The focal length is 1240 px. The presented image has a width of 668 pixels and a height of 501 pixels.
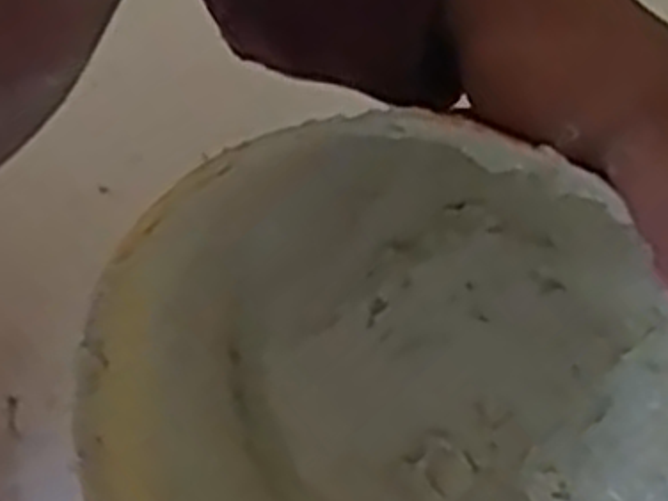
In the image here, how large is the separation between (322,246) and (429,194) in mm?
37

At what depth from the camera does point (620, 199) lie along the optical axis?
0.267 meters

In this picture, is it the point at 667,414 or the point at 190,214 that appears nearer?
the point at 190,214

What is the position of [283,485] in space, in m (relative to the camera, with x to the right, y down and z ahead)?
(-0.016, 0.075, 0.391)

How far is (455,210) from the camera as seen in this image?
0.356 meters

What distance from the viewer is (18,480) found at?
1.433 ft

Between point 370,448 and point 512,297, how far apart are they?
68mm

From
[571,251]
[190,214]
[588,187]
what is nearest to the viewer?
[588,187]

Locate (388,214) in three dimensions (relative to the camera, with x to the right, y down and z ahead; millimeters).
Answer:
(16, -10, 365)

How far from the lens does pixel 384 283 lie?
368 mm

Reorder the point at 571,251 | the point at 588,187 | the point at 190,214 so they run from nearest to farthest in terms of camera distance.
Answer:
the point at 588,187 < the point at 190,214 < the point at 571,251

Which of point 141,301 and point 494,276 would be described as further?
point 494,276

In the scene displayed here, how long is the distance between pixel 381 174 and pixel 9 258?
0.657 ft

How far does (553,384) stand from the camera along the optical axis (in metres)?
0.367

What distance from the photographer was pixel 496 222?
35.3 cm

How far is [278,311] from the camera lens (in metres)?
0.379

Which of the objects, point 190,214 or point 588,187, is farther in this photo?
point 190,214

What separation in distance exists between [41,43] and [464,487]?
0.730 ft

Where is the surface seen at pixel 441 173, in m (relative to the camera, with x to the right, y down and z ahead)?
(0.031, -0.022, 0.356)

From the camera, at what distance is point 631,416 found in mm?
357

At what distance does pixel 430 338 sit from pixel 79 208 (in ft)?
0.652

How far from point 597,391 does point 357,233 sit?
3.34 inches

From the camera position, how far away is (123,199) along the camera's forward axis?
1.709 feet
